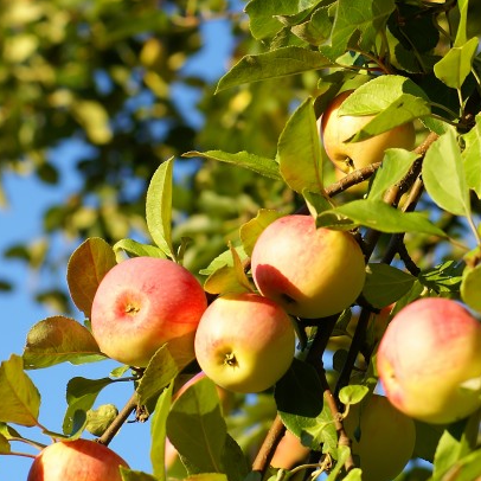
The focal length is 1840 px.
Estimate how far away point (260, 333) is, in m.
1.030
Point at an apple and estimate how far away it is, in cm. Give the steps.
Location: (433, 360)
Opposite edges: (429, 422), (437, 296)
Size in pixels = sqrt((437 - 429)**2 + (422 - 296)**2) = 126 px
True size ~ 6.3 cm
Distance = focal length * true size / size in pixels = 1840 * 6.3 / 126 = 92.0 cm
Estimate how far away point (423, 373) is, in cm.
92.8
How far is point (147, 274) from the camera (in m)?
1.091
